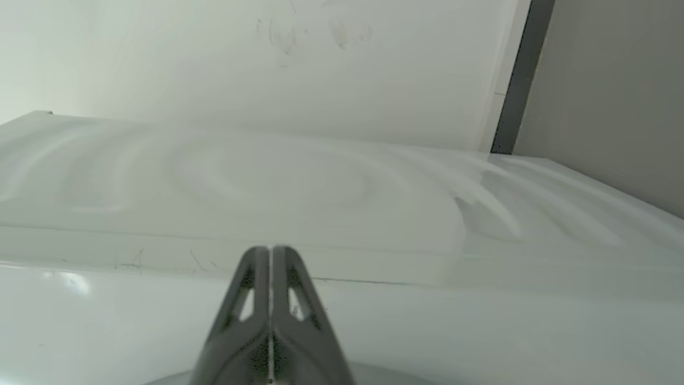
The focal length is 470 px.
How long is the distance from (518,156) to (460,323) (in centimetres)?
63.6

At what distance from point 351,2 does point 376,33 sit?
0.224 feet

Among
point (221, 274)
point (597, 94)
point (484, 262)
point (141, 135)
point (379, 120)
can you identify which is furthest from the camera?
point (379, 120)

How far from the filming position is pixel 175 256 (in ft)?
1.015

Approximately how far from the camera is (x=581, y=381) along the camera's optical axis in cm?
38.9

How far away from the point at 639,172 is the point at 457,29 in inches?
15.00

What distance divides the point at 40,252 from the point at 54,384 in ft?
0.330

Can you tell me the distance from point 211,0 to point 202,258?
24.40 inches

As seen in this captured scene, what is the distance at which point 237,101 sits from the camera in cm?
85.1

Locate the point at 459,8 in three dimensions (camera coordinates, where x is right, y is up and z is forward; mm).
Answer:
(198, 319, 882)

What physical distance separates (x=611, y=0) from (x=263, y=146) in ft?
1.851

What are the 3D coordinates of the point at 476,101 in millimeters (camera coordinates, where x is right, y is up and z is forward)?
(245, 167, 942)

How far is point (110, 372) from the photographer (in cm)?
30.0

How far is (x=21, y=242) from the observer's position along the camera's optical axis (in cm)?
28.9

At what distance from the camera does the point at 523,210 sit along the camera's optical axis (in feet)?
1.830

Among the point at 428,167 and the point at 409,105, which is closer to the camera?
the point at 428,167

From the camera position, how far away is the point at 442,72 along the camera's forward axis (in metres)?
0.912

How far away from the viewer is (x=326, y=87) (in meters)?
0.877

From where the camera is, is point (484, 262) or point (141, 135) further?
point (141, 135)

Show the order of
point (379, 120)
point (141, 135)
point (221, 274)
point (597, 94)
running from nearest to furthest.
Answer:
1. point (221, 274)
2. point (141, 135)
3. point (597, 94)
4. point (379, 120)

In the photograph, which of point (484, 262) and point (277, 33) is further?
point (277, 33)

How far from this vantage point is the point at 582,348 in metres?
0.377

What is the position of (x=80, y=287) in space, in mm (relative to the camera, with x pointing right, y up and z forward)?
(-171, -61, 278)
